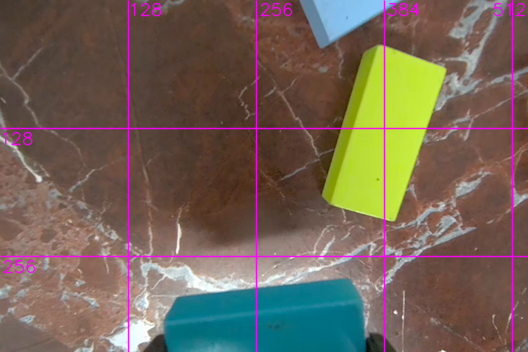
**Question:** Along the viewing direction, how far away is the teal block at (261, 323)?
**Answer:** Approximately 8.5 centimetres.

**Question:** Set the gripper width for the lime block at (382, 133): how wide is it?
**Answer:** Approximately 3.3 centimetres.

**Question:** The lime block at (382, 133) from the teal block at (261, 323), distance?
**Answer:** Approximately 8.1 centimetres.

